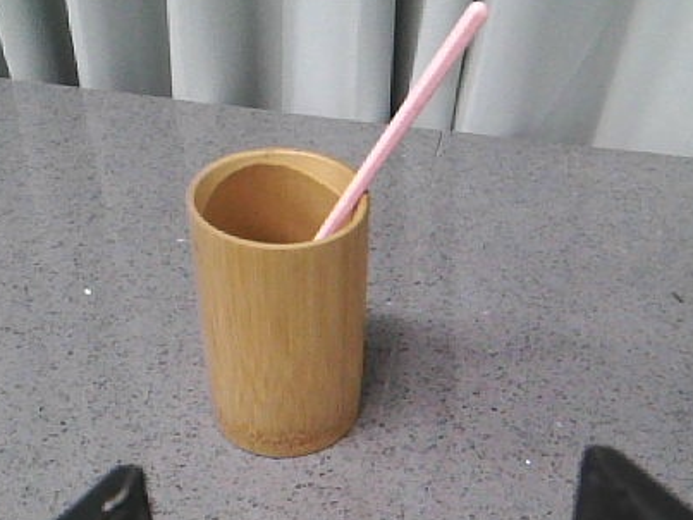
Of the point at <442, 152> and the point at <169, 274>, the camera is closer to the point at <169, 274>.
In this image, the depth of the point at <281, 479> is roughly 40 centimetres.
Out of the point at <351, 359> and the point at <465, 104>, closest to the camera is the point at <351, 359>.
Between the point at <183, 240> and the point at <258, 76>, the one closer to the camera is the point at <183, 240>.
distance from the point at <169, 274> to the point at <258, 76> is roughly 27 centimetres
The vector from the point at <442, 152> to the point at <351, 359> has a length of 31 centimetres.
